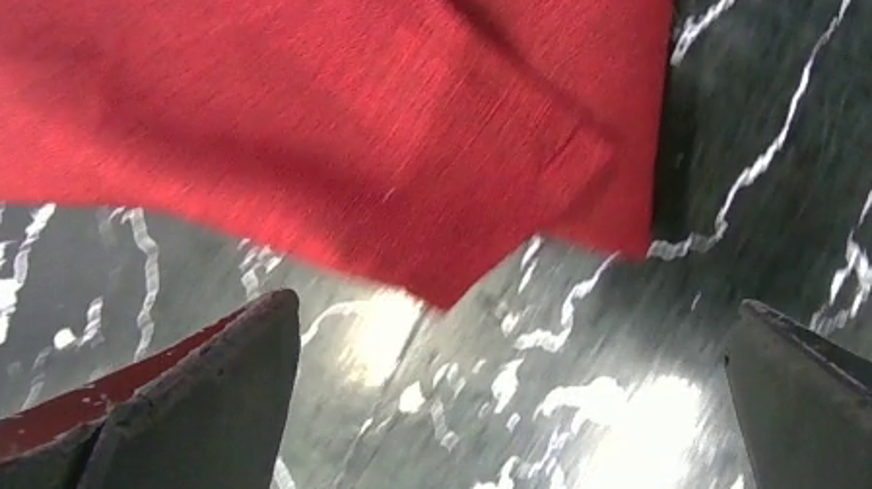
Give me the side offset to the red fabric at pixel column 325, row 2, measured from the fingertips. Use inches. 1.8 inches left
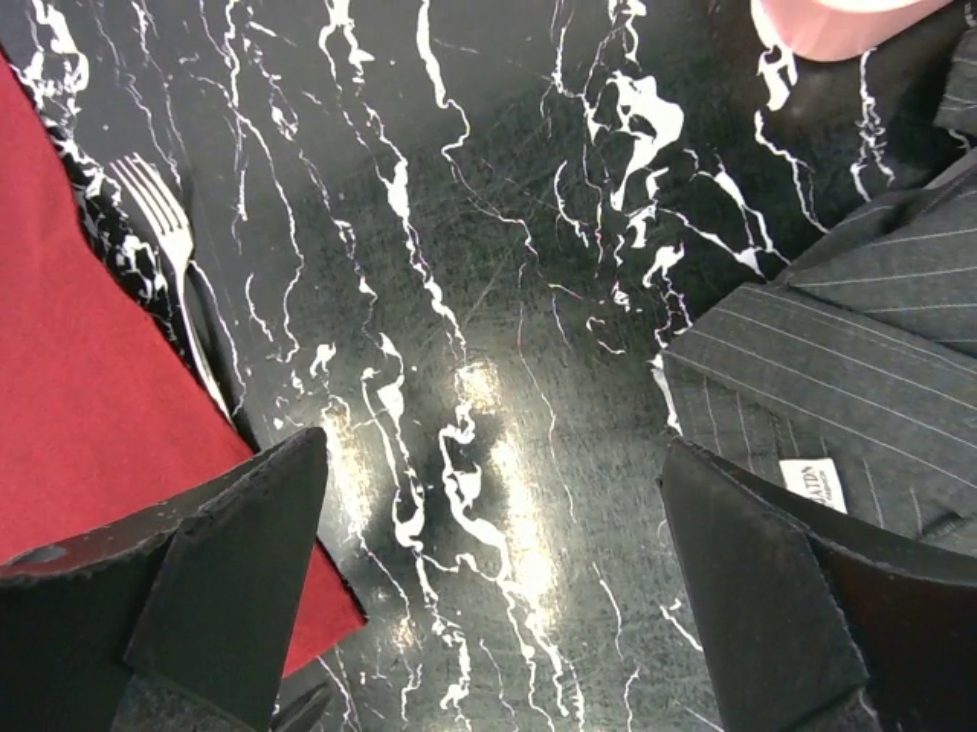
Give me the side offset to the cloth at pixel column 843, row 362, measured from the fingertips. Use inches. 4.7 inches right
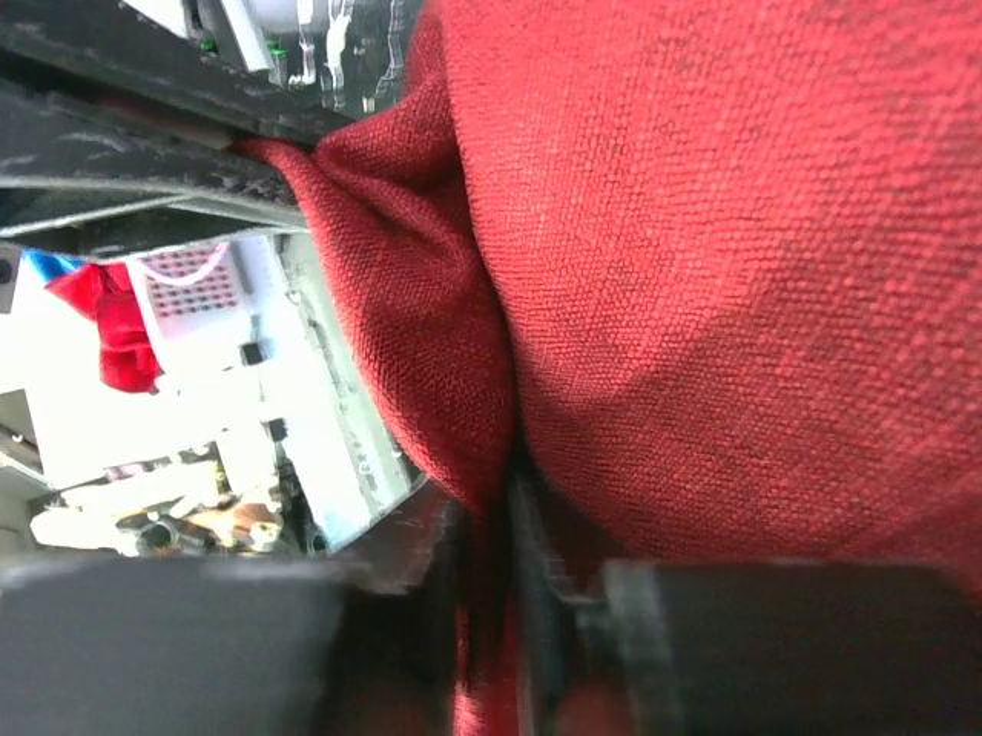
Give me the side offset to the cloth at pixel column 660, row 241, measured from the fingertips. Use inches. 1.0 inches right
